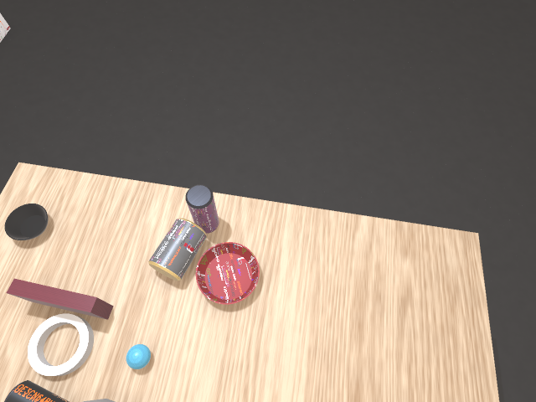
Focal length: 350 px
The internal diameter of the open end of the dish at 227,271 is 12 centimeters.
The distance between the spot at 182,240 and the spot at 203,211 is 8 centimeters.
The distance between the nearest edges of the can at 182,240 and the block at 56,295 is 10 centimeters.
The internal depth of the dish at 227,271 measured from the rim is 3 centimeters.
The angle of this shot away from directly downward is 27°.
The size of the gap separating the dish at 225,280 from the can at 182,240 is 1 centimeter.
